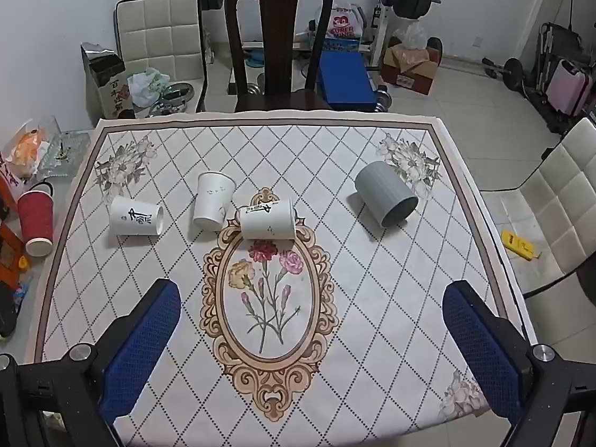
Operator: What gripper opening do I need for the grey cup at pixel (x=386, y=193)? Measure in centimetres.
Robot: 8.1cm.
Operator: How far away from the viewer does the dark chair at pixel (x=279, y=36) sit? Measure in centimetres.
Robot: 123.3cm.
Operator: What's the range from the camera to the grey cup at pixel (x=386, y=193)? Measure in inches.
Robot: 22.3in.
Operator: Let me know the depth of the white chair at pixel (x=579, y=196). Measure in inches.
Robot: 32.9in.
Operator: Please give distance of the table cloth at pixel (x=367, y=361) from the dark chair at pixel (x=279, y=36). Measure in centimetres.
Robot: 120.1cm.
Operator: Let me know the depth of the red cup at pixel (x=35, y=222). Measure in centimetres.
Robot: 46.5cm.
